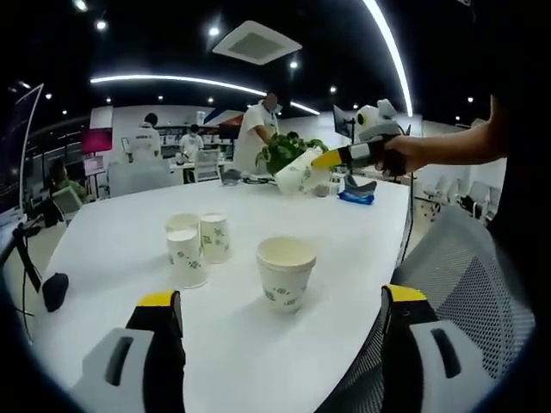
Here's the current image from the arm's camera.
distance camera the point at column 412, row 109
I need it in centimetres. Approximately 384.1 centimetres.
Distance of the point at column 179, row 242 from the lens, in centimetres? Maybe 23.3 centimetres.
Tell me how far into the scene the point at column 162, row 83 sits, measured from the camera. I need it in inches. Roughly 119.2 inches from the viewpoint.
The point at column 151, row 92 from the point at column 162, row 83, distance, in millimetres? I get 520 millimetres.
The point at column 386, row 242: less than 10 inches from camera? no
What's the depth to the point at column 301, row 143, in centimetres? Its depth is about 87.0 centimetres.
